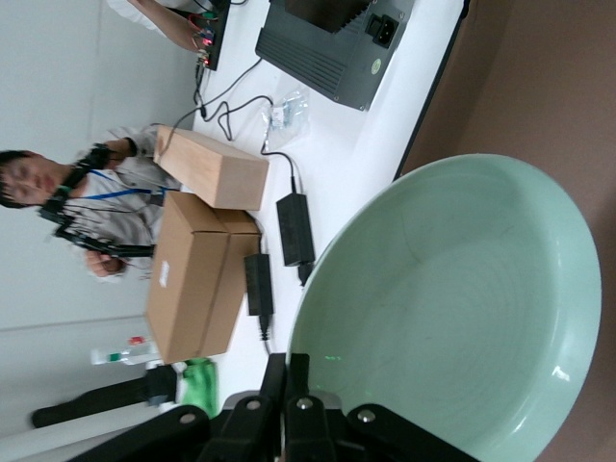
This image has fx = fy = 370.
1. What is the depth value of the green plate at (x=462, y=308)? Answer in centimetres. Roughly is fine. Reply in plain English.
The green plate at (x=462, y=308) has a depth from the camera of 18 centimetres.
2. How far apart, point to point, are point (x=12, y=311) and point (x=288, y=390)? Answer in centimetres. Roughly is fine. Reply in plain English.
The actual distance between point (x=12, y=311) and point (x=288, y=390) is close to 223 centimetres.
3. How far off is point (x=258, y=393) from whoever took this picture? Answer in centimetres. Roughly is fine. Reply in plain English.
The camera is separated from point (x=258, y=393) by 13 centimetres.
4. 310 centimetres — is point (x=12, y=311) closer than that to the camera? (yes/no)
Yes.
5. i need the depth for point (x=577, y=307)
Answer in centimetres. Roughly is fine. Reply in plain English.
Seen from the camera, point (x=577, y=307) lies at a depth of 18 centimetres.
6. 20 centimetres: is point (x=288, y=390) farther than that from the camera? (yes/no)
No.
